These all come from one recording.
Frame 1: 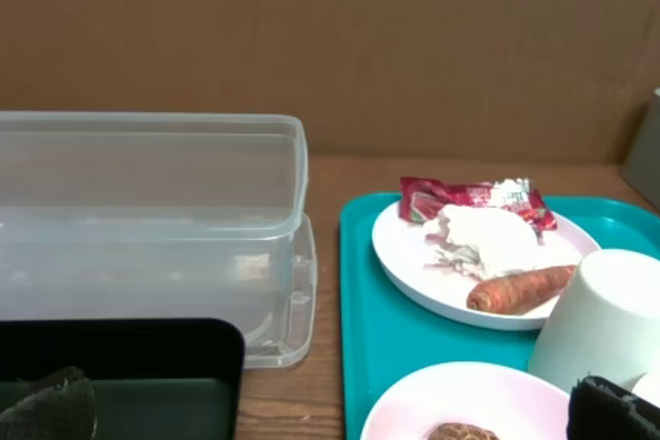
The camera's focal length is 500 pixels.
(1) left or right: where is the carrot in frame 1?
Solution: right
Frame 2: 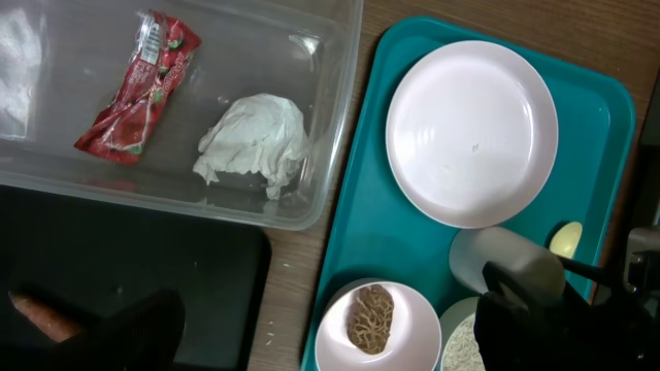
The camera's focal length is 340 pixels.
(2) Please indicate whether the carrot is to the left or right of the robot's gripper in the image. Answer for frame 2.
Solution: left
